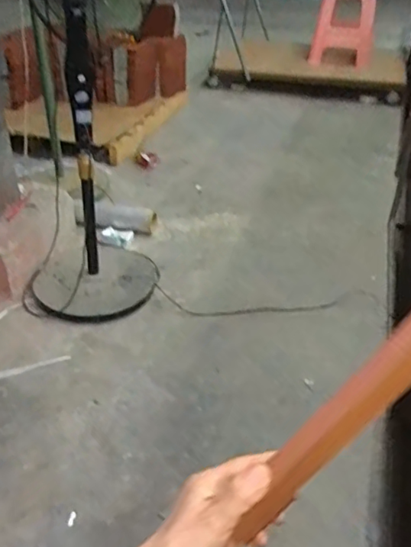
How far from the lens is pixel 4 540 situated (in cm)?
119.3

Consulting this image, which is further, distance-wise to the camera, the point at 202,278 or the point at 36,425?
the point at 202,278

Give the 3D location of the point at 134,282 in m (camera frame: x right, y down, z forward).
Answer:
(-0.245, 0.032, 1.879)

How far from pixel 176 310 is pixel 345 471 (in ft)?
2.45

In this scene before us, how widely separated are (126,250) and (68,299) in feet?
1.26

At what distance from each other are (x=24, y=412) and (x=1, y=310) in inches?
17.68

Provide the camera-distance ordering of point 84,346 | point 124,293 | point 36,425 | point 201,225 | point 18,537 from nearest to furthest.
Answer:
point 18,537 → point 36,425 → point 84,346 → point 124,293 → point 201,225

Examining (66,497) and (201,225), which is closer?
(66,497)

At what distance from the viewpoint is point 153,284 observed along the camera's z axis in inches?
74.74

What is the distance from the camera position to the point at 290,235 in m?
2.15

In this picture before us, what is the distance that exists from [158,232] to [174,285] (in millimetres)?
380

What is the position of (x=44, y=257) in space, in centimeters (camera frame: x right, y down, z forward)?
(-56.2, -5.6, 187.6)

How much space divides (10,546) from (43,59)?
1.83m

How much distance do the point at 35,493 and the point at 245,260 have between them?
3.632 feet

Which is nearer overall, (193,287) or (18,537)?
(18,537)

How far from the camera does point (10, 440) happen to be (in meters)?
1.36

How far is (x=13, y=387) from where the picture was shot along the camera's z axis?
1488 mm

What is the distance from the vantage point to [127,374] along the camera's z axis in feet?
5.12

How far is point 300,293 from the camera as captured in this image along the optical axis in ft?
6.08

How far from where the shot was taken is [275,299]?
72.28 inches

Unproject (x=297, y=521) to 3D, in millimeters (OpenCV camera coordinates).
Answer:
(193, 526, 1180)

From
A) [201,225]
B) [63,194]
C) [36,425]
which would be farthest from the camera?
[201,225]

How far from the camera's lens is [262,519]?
40.9cm
